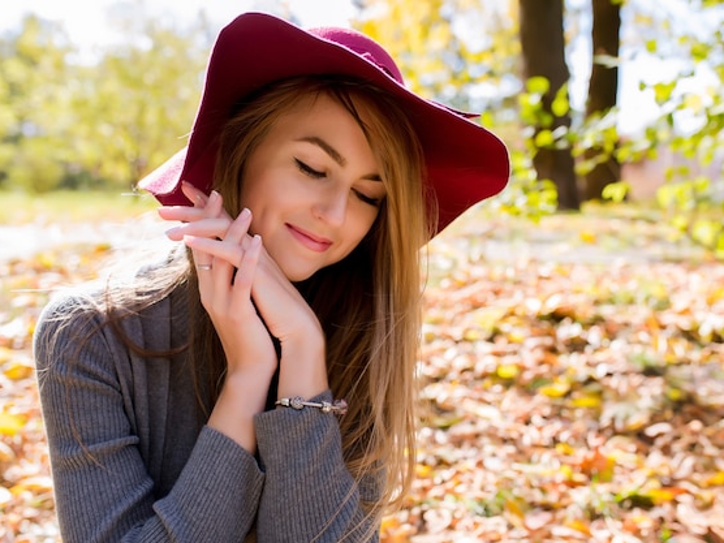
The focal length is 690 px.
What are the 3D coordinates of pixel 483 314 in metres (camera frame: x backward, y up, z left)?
(-4.15, -0.26, -0.73)

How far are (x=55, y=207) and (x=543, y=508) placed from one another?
42.3 feet

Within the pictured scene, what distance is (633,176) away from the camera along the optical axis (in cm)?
1805

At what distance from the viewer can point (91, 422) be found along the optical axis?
1482mm

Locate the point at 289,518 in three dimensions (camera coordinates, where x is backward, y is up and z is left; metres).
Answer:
(-1.51, -0.54, 0.16)

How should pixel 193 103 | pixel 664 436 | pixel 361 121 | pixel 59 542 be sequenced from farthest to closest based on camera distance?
1. pixel 193 103
2. pixel 664 436
3. pixel 59 542
4. pixel 361 121

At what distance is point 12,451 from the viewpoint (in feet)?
9.00

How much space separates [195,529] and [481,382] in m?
2.39

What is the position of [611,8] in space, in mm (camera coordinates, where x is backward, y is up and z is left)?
(-7744, 2958, -2804)

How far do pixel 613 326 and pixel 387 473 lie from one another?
102 inches

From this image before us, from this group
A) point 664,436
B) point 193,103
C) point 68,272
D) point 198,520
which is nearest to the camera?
point 198,520

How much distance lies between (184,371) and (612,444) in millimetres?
2100

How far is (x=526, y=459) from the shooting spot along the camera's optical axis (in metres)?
2.97

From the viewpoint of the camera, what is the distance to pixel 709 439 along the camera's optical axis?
3.04m

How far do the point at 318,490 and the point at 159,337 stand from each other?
1.72ft

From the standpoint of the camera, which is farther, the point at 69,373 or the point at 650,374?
the point at 650,374

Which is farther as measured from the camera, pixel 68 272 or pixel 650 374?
pixel 68 272

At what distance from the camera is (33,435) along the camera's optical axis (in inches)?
115

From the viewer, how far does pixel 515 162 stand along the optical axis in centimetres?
373

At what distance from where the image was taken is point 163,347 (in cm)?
168

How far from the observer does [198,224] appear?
5.11 ft

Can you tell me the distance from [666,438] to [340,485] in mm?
2053

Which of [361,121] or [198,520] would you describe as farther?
[361,121]
